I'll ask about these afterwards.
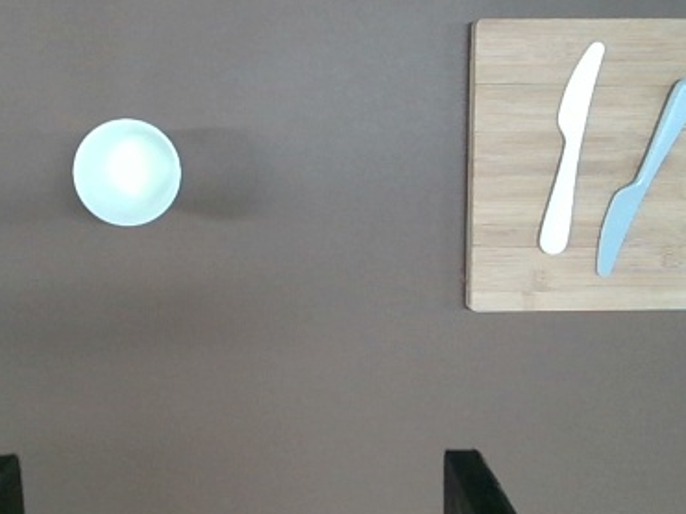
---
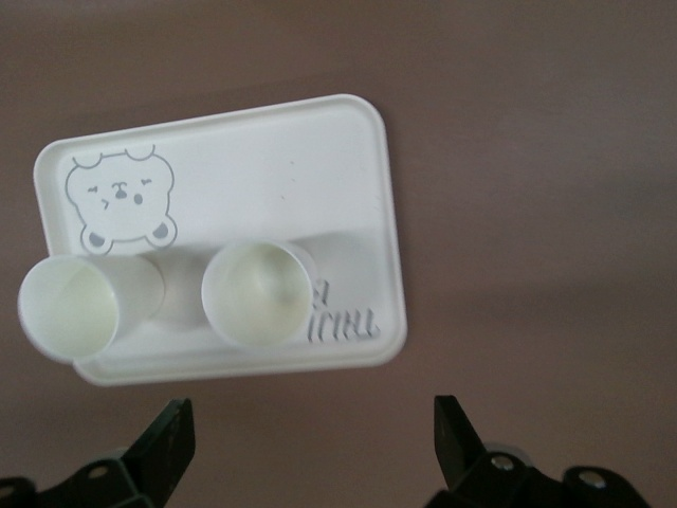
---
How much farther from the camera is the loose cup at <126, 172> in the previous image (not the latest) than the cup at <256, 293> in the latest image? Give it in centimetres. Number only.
15.2
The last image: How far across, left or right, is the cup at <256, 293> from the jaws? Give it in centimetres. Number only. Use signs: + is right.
-6.1
